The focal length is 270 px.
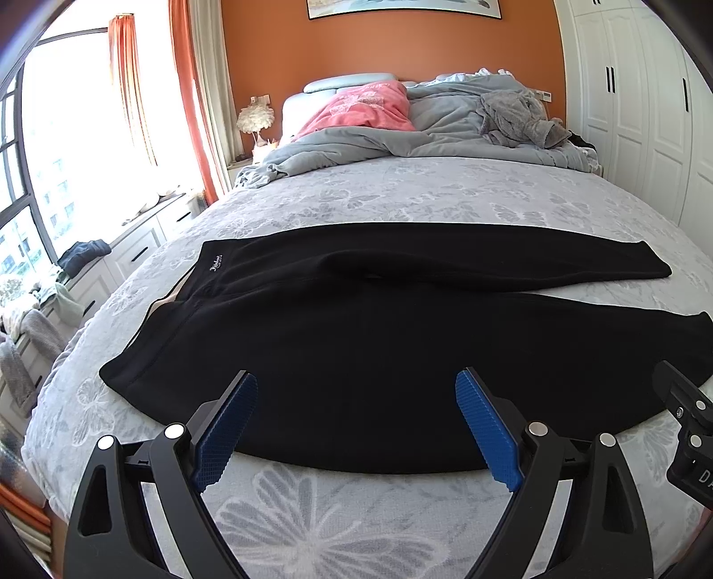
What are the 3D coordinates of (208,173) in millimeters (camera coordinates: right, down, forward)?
(-1009, -852, 1520)

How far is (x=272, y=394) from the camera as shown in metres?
0.21

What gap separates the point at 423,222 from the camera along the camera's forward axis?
479 millimetres

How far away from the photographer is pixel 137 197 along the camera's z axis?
1291 millimetres

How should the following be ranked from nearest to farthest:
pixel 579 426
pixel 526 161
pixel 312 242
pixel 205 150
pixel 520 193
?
pixel 579 426, pixel 312 242, pixel 520 193, pixel 526 161, pixel 205 150

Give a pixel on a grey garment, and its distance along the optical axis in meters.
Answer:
(517, 118), 0.926 meters

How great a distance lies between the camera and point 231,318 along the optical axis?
0.937ft

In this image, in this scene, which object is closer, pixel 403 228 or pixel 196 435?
pixel 196 435

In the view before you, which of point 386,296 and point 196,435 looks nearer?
point 196,435

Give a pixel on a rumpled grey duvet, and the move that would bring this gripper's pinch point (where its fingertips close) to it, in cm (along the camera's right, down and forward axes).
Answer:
(428,134), offset (31.4, -77.5, 92.0)

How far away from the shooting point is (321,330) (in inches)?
10.44

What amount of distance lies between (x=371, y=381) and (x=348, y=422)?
0.04 meters

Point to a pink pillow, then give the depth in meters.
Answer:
(361, 109), 1.050 meters

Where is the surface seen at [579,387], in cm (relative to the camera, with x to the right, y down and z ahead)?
(19.3, 7.7, 17.5)

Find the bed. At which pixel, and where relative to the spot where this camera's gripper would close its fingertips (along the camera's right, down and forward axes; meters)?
(357, 526), offset (-0.001, 0.113, 0.005)

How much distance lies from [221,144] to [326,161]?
1.35m

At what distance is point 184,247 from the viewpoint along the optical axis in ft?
1.73

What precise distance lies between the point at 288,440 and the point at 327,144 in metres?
1.05

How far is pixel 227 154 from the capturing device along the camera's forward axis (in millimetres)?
1795

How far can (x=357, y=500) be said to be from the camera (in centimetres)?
15.1

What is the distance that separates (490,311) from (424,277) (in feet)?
0.27
